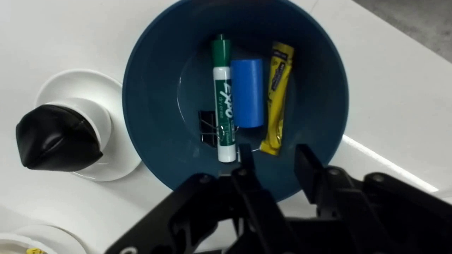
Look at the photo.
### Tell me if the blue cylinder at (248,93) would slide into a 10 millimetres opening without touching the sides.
No.

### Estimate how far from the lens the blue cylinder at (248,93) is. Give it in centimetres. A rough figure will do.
Approximately 23 centimetres.

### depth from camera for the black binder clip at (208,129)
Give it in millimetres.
Approximately 263 millimetres.

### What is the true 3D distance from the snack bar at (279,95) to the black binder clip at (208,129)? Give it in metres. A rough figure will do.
Approximately 0.08 metres.

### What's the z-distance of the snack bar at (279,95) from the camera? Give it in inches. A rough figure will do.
Approximately 9 inches.

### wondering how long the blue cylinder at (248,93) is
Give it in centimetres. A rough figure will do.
Approximately 6 centimetres.

